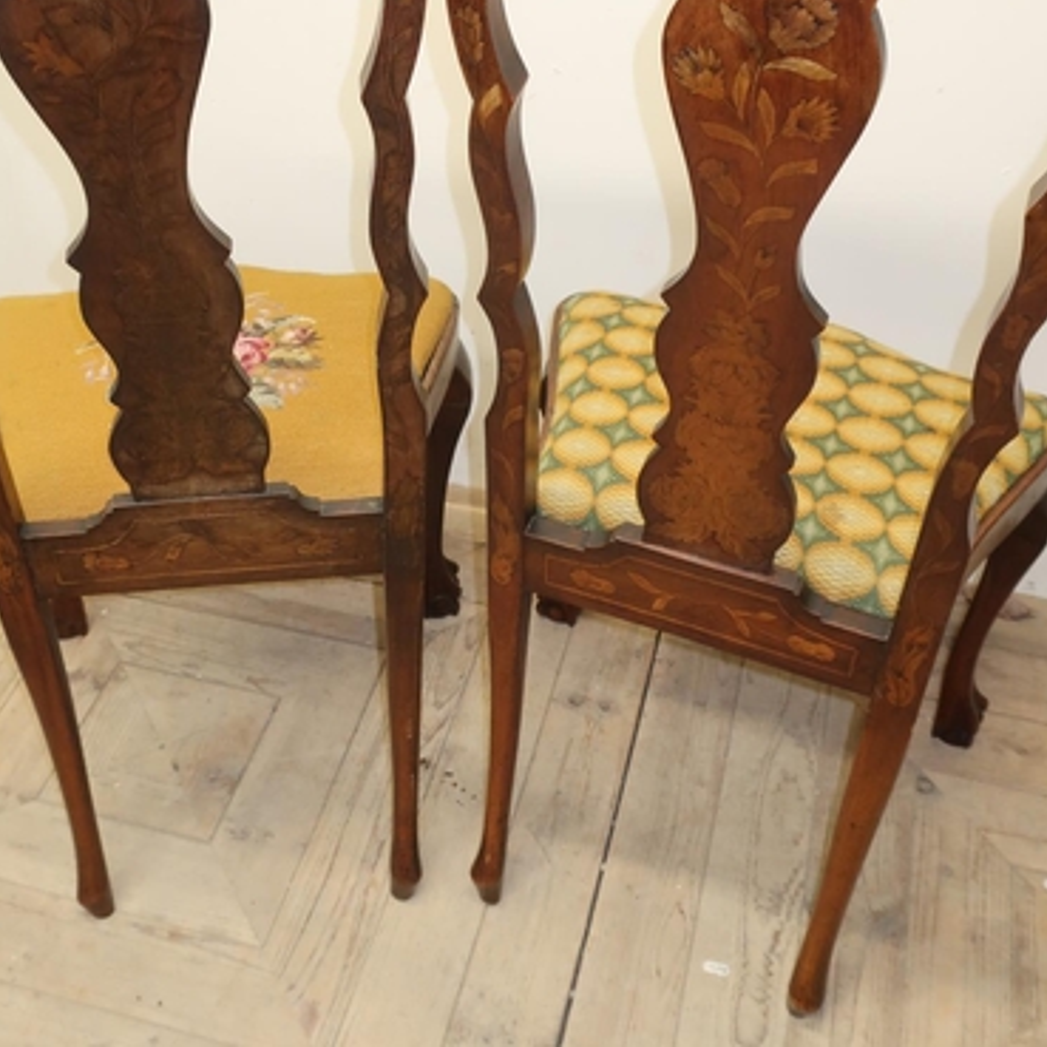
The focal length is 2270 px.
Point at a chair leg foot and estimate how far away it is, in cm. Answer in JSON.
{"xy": [852, 844], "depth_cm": 190.4}
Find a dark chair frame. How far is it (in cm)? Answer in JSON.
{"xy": [123, 106], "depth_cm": 159.2}
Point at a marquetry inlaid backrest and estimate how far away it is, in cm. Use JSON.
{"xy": [744, 35], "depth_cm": 150.0}
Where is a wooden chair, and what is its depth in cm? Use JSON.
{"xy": [741, 361], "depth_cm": 166.0}
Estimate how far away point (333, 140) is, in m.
2.377
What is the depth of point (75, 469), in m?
1.875
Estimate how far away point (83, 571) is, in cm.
189.5
